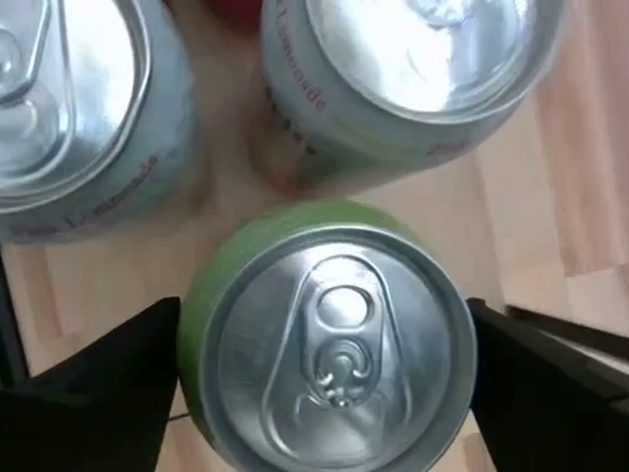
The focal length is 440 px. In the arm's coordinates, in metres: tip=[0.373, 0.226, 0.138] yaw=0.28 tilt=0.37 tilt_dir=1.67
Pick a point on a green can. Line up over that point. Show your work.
Green can: at (328, 344)
Where the gripper would land: (323, 319)
Offset right in the picture ≈ -0.004 m
Offset up in the picture ≈ 0.001 m
Picture right, in the arm's axes = (cos(yaw), sin(yaw)) = (cos(0.28), sin(0.28)) = (0.961, 0.276)
Picture up, in the arm's axes = (-sin(yaw), cos(yaw)) = (-0.276, 0.961)
Move = offset right × picture right + offset up × picture up = -0.004 × (0.961, 0.276) + 0.001 × (-0.276, 0.961) = (-0.004, 0.000) m
Target = tip + move = (0.373, 0.226) + (-0.004, 0.000) = (0.369, 0.226) m
Length of the move = √((-0.004)² + 0.000²) = 0.004 m
Lined up already (within 0.02 m)? 0.004 < 0.02, so yes
